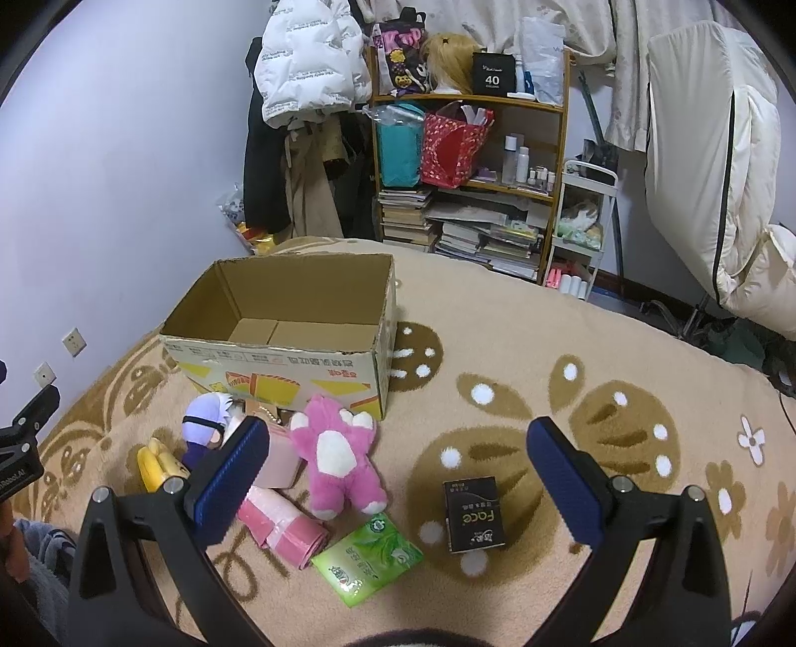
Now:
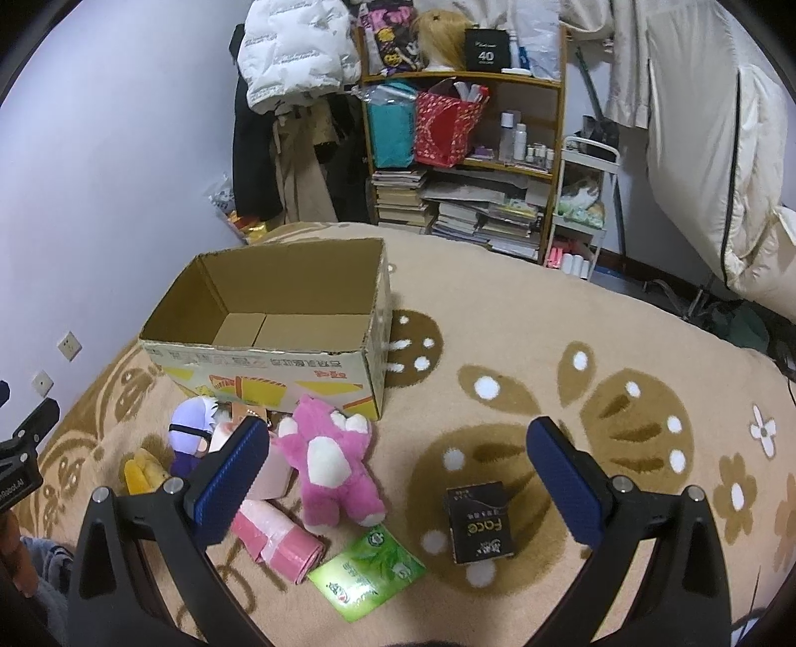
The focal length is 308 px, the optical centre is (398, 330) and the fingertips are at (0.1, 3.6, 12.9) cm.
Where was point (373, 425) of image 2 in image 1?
[377, 424]
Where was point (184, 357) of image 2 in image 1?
[205, 353]
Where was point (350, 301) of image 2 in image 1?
[360, 311]
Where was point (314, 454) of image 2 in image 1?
[323, 446]
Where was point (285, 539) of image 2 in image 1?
[291, 526]
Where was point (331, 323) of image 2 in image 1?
[341, 330]
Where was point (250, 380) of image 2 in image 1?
[266, 378]
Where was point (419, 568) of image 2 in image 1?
[417, 554]
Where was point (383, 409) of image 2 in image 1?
[387, 410]
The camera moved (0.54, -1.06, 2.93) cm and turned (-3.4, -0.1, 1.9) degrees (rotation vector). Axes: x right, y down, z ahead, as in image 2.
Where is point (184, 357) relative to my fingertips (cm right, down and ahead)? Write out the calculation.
Same point in image 1: (205, 353)
Lens distortion: too large to triangulate
Estimated depth ~ 23.2 cm
Right of the camera ~ -19.7 cm
Down from the camera ~ 2.5 cm
From the fingertips = (right, down, depth) - fingertips = (-19.7, 2.5, 23.2) - (0.1, 3.6, 12.9) = (-19.8, -1.1, 10.3) cm
Between the fingers? no
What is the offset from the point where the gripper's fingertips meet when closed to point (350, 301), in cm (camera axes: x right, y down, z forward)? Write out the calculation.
Same point in image 1: (360, 311)
Lens distortion: small
Corrected for the turn = (360, 311) rotated by (3.4, 0.1, -1.9) degrees = (359, 294)
Shift in x = 359 - 350 = 9 px, too small to triangulate
Estimated depth ~ 36.6 cm
Right of the camera = (x - centre x) * depth / focal length = (350 - 398) * 36.6 / 308 = -5.7 cm
Down from the camera = (y - centre y) * depth / focal length = (301 - 330) * 36.6 / 308 = -3.4 cm
From the fingertips = (right, down, depth) - fingertips = (-5.7, -3.4, 36.6) - (0.1, 3.6, 12.9) = (-5.8, -7.0, 23.7) cm
Between the fingers? no
